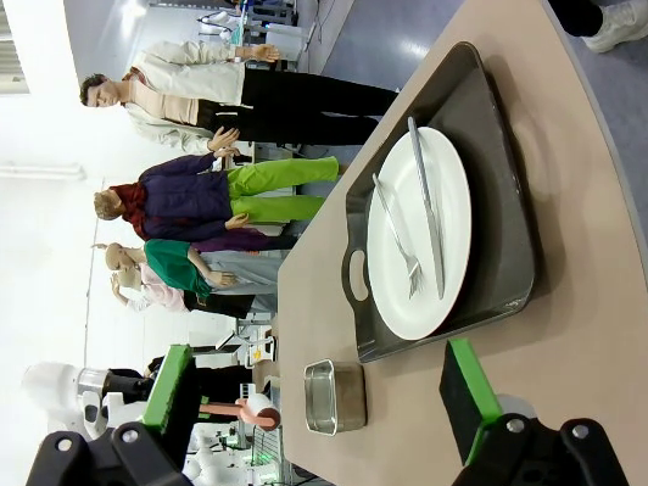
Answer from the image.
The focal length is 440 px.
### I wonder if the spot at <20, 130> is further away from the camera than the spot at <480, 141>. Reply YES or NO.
YES

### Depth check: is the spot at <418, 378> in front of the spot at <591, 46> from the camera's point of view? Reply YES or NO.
YES

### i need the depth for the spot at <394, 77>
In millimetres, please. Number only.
2359

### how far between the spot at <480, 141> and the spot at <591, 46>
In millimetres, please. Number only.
1005

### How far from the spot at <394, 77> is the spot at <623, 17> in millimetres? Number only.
1556

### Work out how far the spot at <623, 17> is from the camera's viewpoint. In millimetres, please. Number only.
897

